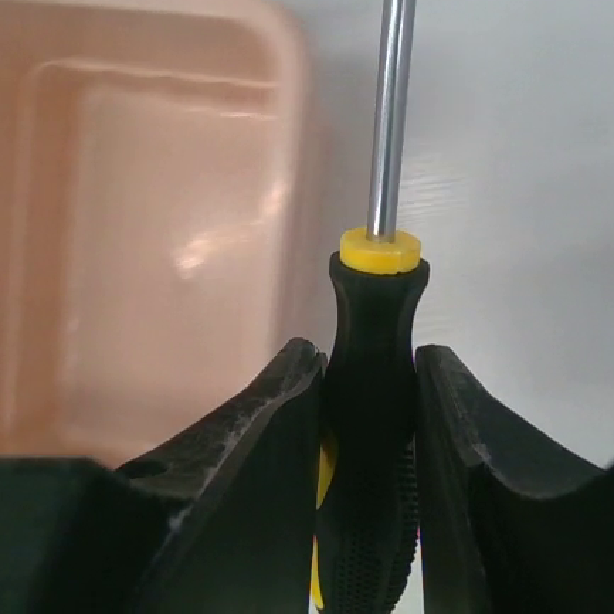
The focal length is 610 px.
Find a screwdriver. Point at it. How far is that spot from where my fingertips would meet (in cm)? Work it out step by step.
Where the fingertips would meet: pixel (370, 346), depth ≈ 14.9 cm
Screwdriver: pixel (366, 504), depth ≈ 12.5 cm
Forward = object depth - fingertip depth = 12.5 - 14.9 = -2.4 cm
Right of the fingertips ≈ 0.0 cm
Down from the fingertips ≈ 2.9 cm
Straight-line distance = √(forward² + right² + down²) = √((-2.4)² + 0.0² + 2.9²) = 3.8 cm
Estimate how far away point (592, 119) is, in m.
0.35
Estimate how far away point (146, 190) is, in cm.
38.9
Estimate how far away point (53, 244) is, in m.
0.39
